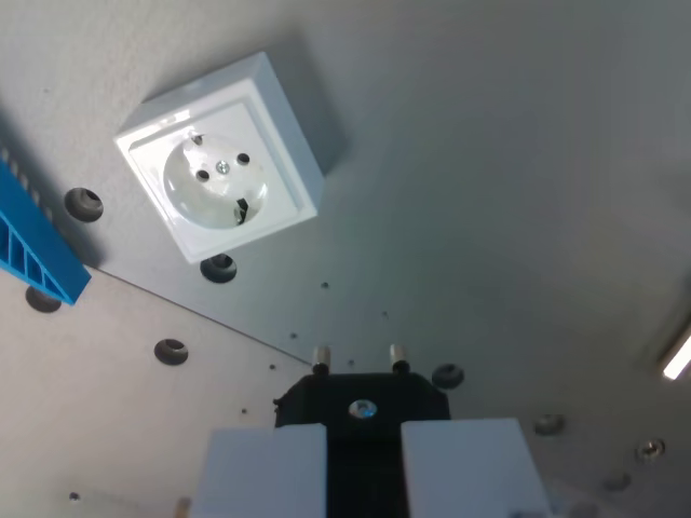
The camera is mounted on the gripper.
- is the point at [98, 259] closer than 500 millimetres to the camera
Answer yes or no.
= yes
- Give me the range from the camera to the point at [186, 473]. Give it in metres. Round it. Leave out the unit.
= 0.41
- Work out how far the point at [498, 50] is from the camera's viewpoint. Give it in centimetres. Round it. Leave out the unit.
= 29
